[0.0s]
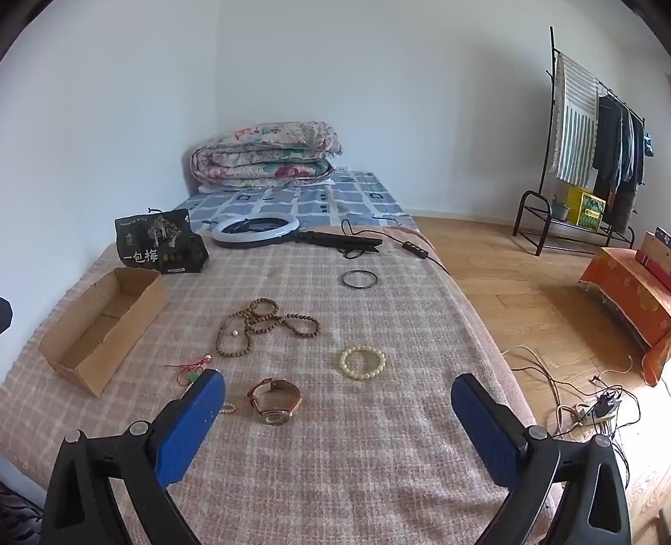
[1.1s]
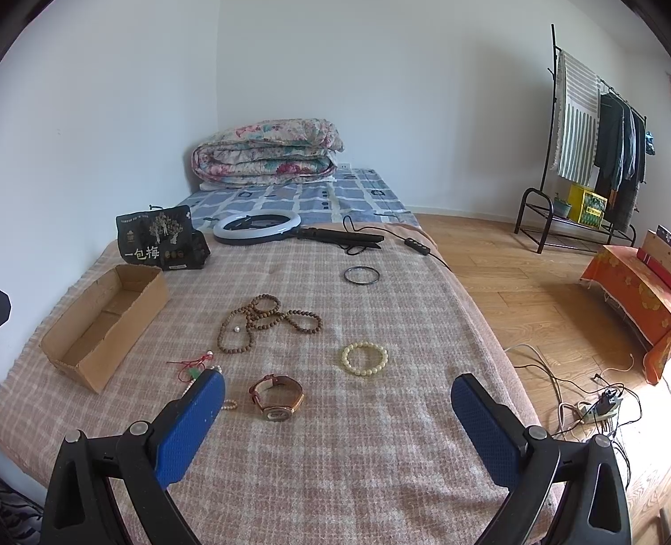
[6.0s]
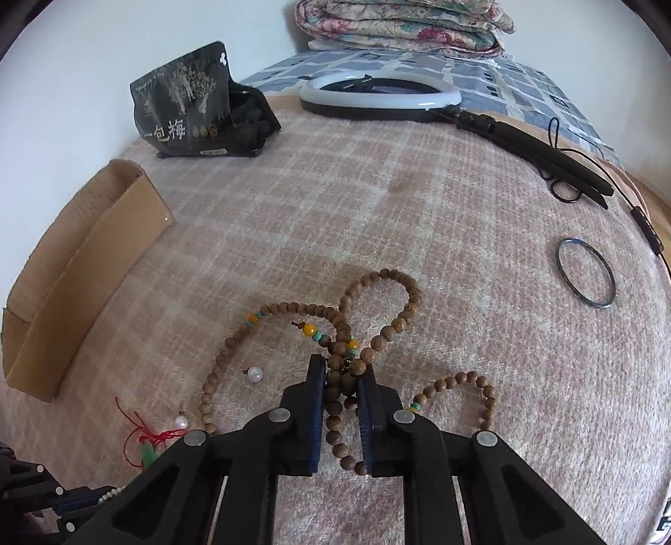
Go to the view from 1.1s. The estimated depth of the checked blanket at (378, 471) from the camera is 22 cm.
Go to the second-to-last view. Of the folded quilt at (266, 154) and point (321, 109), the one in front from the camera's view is the folded quilt at (266, 154).
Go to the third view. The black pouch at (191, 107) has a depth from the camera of 26 cm.
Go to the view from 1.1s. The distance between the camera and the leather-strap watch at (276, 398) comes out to 30 cm.
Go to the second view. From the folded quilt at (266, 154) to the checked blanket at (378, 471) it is 131 cm.
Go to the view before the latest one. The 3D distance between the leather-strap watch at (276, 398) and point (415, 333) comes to 23 cm.
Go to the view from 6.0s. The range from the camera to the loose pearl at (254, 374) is 14 cm.
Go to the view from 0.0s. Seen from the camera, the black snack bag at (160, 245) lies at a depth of 54 cm.
